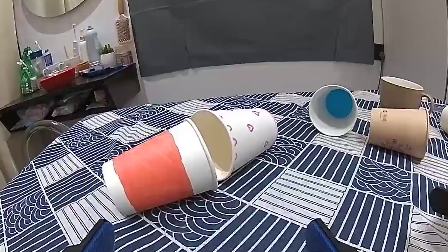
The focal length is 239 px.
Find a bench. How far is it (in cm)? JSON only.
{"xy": [286, 197], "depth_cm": 21.7}
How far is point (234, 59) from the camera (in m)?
0.97
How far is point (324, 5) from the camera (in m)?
0.83
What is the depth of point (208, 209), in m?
0.21
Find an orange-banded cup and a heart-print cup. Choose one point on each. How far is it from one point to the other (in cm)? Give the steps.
Orange-banded cup: pixel (156, 173), depth ≈ 19.2 cm
Heart-print cup: pixel (244, 138), depth ≈ 23.2 cm
Gap across the image ≈ 8.4 cm
Depth gap = 23.2 - 19.2 = 4.0 cm
Total distance = sqrt(gap across the image^2 + depth gap^2) = sqrt(8.4^2 + 4.0^2) = 9.3 cm
